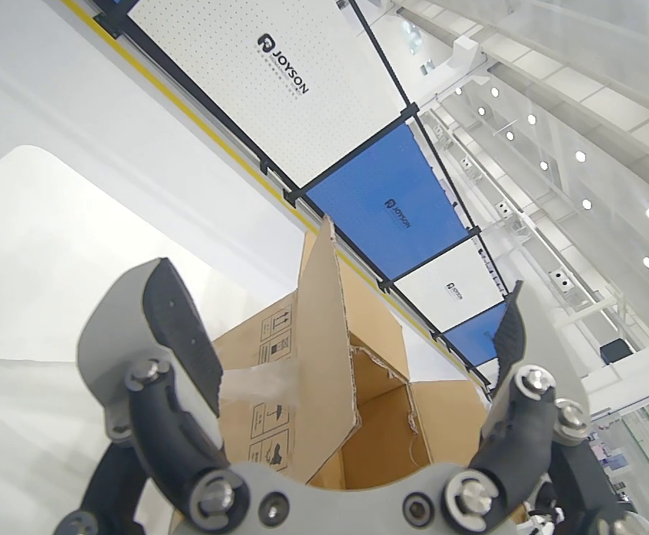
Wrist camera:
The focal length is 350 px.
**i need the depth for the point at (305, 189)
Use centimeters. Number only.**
266.4

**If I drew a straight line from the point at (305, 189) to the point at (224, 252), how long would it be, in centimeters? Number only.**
118.4

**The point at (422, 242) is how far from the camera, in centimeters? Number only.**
320.8

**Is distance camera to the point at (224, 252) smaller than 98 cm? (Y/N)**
N

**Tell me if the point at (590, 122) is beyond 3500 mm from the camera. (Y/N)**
Y

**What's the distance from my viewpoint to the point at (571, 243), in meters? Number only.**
8.443

